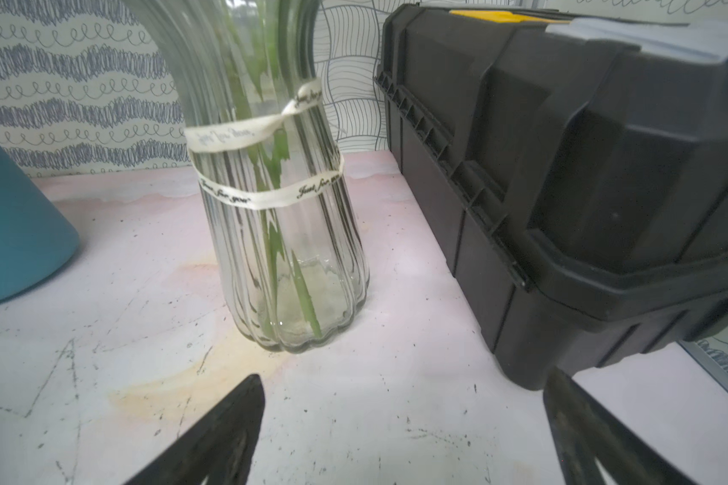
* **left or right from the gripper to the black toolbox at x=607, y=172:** Right
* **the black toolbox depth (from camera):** 10 cm
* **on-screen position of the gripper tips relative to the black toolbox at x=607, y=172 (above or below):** Below
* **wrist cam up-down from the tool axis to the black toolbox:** Up by 6 cm
